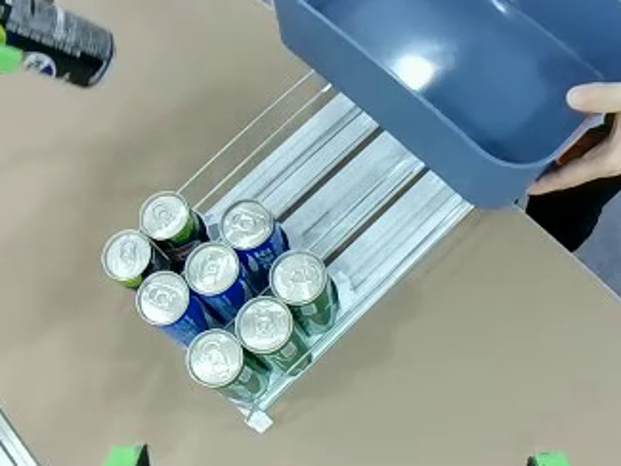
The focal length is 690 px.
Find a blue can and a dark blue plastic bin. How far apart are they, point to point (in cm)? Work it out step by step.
Blue can: at (167, 304), depth ≈ 61.6 cm
Dark blue plastic bin: at (444, 20), depth ≈ 59.6 cm
Difference across the image ≈ 36.4 cm
Depth difference = 61.6 - 59.6 = 2.0 cm
Straight-line distance = sqrt(difference across the image^2 + depth difference^2) = sqrt(36.4^2 + 2.0^2) = 36.5 cm
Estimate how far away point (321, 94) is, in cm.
82.3
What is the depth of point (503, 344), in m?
0.714
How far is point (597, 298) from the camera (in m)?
0.717
